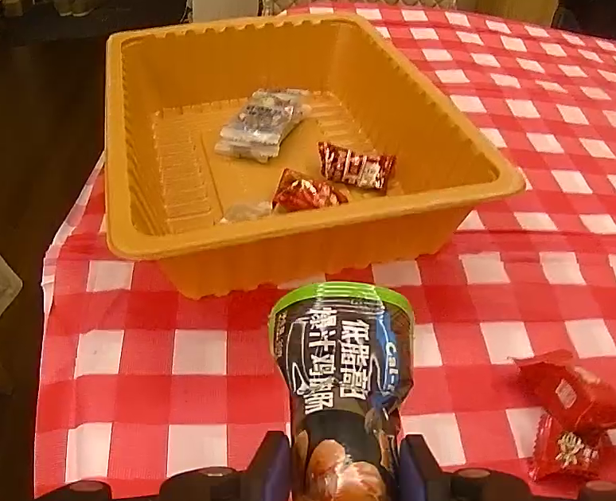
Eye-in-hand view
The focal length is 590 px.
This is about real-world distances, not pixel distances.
Point column 552, row 66 and point column 52, row 80 sit about 206.1 cm from each other.
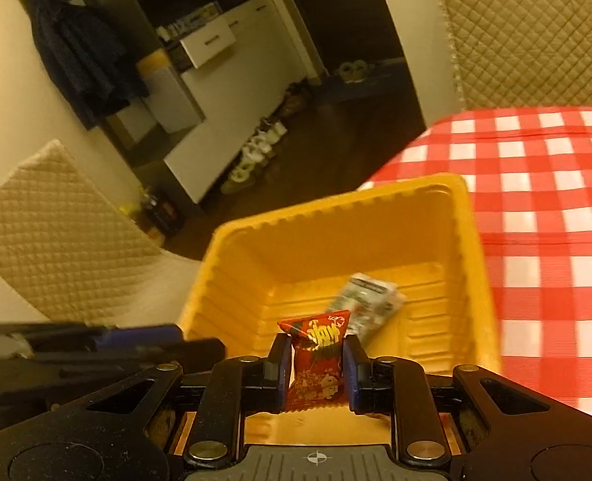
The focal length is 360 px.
Point column 461, row 359 and point column 266, row 51 sit about 271.0 cm from each other.
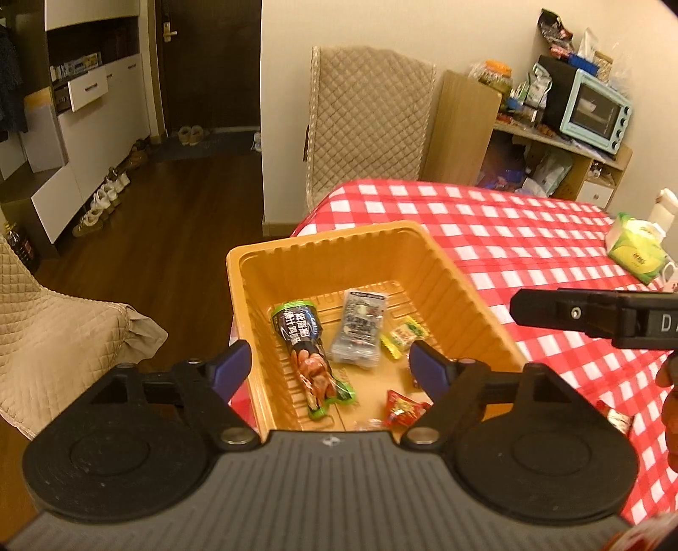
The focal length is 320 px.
Point column 387, row 183 and point column 557, row 209 sit about 41.8 cm from each other.
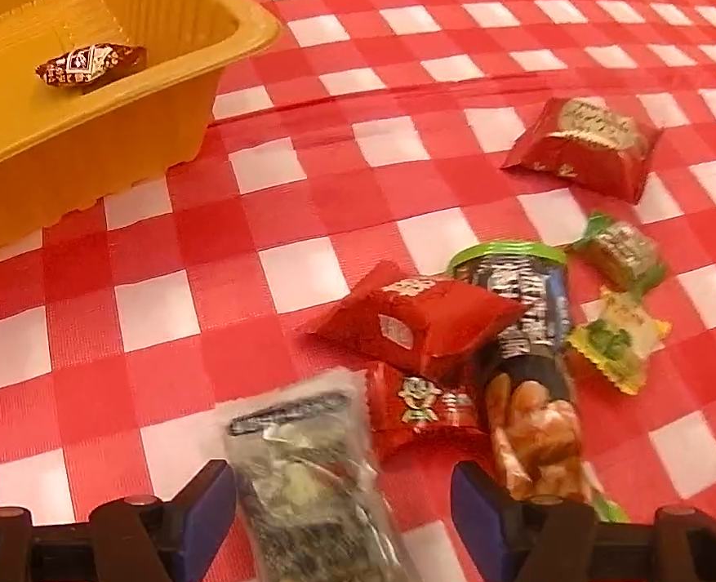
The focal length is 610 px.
Point column 311, row 411 and point column 246, row 225 sit about 9.1 cm from each other.
